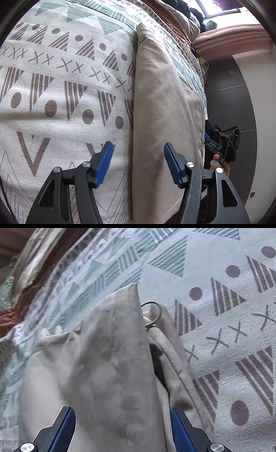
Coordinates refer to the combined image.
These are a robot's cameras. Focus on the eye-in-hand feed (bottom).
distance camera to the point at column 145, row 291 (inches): 10.0
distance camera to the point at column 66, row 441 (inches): 3.4
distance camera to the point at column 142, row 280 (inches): 10.6
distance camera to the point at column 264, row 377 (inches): 4.7
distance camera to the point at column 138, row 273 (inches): 11.1
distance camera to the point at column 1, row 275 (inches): 46.4
